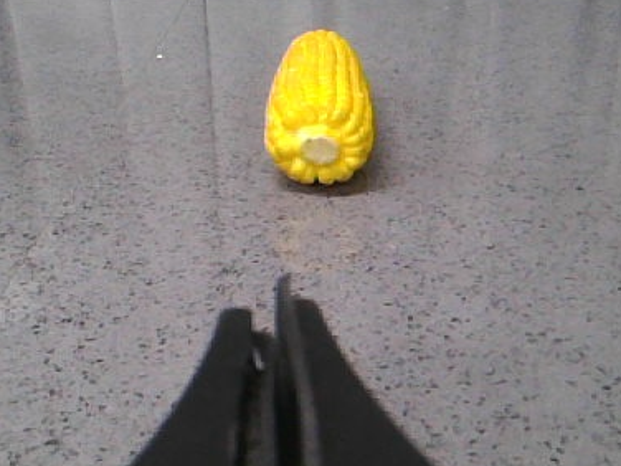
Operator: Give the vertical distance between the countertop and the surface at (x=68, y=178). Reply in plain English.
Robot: Measured up from the countertop, the surface at (x=68, y=178) is at 0 mm.
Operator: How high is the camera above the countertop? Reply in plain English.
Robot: The camera is 170 mm above the countertop.
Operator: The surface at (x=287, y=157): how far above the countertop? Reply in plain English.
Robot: The surface at (x=287, y=157) is 19 mm above the countertop.
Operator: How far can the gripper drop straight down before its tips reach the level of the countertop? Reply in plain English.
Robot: The tool tip's height over the countertop is 94 mm.
